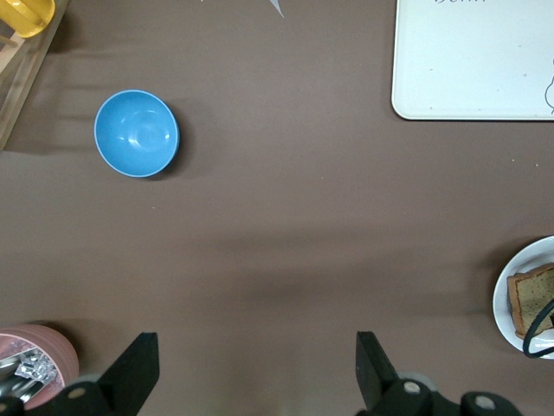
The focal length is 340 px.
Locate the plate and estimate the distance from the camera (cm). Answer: (503, 301), 58 cm
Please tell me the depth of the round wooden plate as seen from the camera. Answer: I can't tell, because I don't see any round wooden plate.
